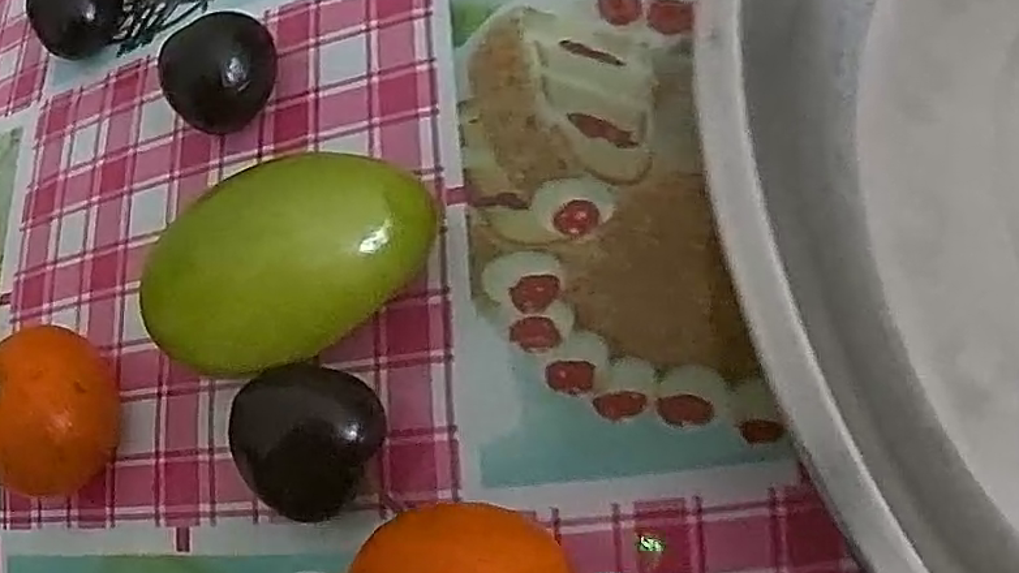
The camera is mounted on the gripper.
Prompt: Starting at the middle of the photo, does the path to the dark plum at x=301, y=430 head towards or away from the right border?
[a] towards
[b] away from
Response: b

Prompt: Suppose the photo fades out column by column, beginning on the right. Is the dark plum gone before the middle of the picture?
[a] no
[b] yes
Response: a

